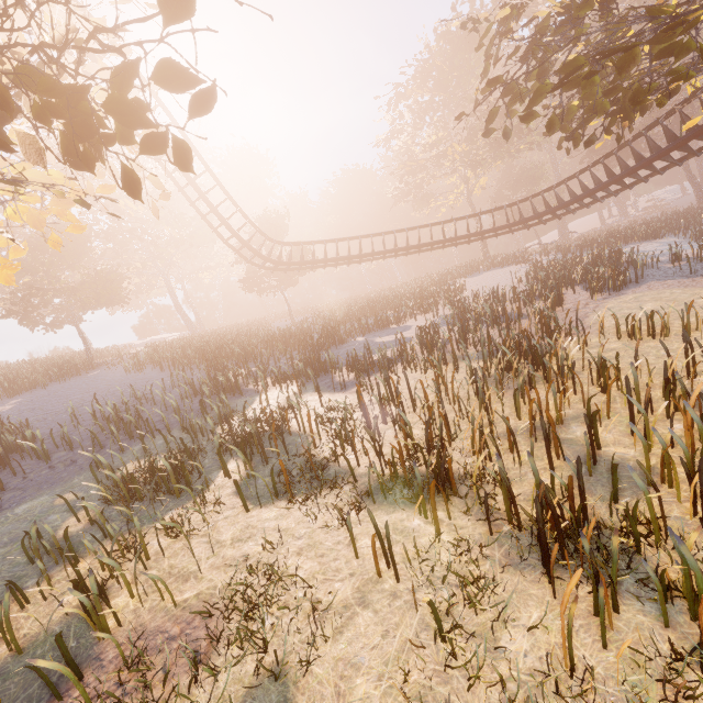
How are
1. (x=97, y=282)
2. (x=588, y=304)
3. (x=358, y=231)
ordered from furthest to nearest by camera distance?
(x=358, y=231)
(x=97, y=282)
(x=588, y=304)

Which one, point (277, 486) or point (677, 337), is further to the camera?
point (677, 337)

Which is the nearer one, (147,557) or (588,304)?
(147,557)

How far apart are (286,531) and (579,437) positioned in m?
5.94

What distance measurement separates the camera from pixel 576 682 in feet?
11.1

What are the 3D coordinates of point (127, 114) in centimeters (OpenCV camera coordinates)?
(-210, -222, 330)

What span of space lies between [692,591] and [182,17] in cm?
709

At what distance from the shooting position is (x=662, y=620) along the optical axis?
12.1 ft

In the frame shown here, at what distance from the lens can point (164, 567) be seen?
20.3 feet

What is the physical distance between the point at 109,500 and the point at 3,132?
7.98 metres

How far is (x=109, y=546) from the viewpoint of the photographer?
23.0 feet

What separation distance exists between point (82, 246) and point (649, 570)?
4070cm

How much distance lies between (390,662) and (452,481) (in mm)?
2834

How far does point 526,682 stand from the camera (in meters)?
3.18

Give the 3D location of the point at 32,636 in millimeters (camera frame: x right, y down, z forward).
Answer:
(-4840, 4324, 5332)

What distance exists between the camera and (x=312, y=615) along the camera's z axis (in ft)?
15.5

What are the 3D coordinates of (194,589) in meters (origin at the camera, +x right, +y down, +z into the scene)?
(-2.50, 3.79, 5.61)

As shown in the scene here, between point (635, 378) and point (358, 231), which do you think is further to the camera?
point (358, 231)

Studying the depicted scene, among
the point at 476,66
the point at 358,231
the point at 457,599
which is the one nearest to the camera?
the point at 457,599

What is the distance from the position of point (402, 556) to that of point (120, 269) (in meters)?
50.4

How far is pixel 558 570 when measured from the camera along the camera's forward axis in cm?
449

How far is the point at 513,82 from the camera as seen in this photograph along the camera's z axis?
11.8 meters

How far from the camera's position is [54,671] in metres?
4.72
